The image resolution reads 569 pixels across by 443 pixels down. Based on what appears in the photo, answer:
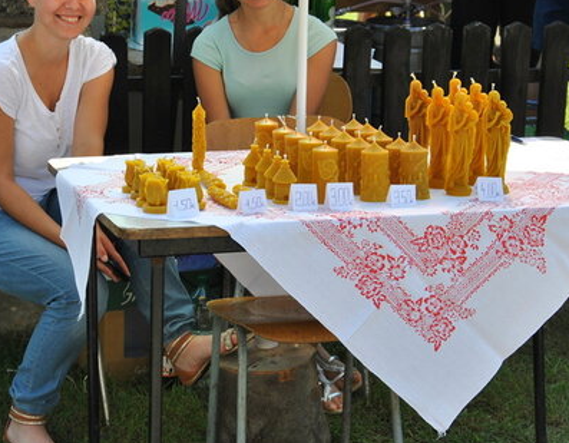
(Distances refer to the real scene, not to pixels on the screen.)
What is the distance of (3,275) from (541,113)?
228cm

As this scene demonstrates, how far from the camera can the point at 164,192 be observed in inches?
127

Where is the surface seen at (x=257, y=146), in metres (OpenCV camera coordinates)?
(-0.07, -0.19, 3.53)

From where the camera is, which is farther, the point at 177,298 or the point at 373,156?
the point at 177,298

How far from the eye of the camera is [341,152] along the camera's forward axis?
343cm

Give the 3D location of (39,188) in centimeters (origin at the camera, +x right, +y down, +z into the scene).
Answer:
(-74, -10, 421)

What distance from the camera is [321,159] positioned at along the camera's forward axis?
3.32 meters

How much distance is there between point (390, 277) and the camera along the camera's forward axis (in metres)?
3.27

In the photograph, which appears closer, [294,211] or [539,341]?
[294,211]

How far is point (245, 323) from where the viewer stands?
3660 mm

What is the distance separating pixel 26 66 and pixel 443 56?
1.68 metres

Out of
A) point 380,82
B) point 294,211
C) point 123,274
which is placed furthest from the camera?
point 380,82

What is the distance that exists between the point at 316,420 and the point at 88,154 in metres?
1.04

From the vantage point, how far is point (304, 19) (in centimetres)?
362

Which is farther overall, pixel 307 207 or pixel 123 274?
pixel 123 274

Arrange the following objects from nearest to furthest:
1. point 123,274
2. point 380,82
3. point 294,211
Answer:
1. point 294,211
2. point 123,274
3. point 380,82

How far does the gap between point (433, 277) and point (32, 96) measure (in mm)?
1437

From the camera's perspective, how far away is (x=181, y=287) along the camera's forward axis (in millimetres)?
4393

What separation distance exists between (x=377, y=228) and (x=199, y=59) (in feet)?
4.79

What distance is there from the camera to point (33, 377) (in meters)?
3.98

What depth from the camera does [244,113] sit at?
453 centimetres

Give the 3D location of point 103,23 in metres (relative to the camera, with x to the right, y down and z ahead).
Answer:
(-0.68, -0.74, 5.23)

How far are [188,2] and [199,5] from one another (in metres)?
0.09
